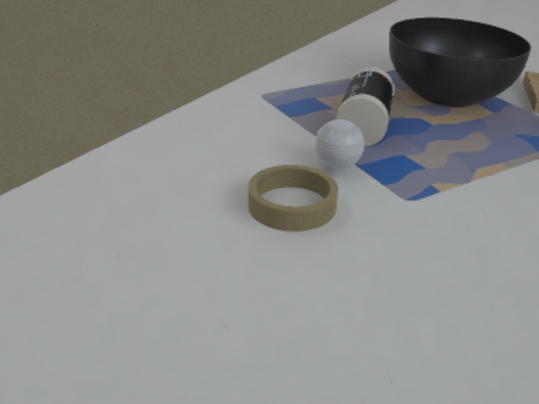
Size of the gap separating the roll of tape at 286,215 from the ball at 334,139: 3.0 cm
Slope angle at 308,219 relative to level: 90 degrees
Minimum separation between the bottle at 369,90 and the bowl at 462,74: 1.9 cm
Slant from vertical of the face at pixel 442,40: 19 degrees
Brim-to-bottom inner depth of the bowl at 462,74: 8.7 cm
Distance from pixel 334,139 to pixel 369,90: 11.6 cm
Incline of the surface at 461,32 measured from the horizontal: 82 degrees
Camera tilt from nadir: 58 degrees
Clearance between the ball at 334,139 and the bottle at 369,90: 3.0 cm
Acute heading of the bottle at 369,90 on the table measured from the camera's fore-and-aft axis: 14 degrees
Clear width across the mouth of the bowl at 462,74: 20.1 cm
